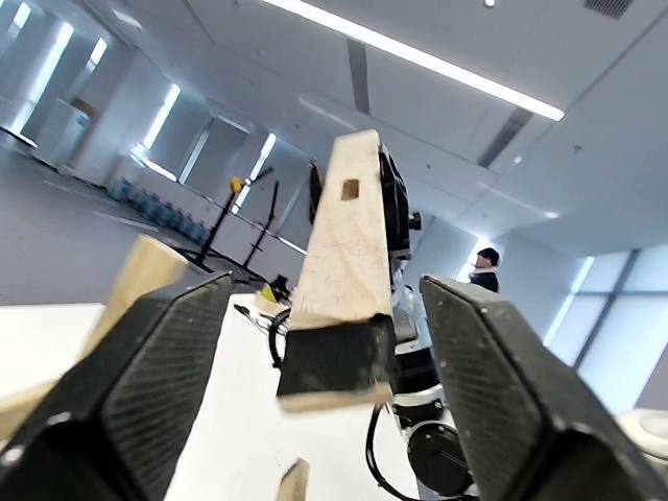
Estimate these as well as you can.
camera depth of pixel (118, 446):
0.053 metres
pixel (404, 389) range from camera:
0.332 metres
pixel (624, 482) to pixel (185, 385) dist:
0.080 metres
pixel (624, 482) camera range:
0.042 metres
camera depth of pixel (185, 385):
0.073 metres
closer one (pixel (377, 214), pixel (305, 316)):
pixel (305, 316)
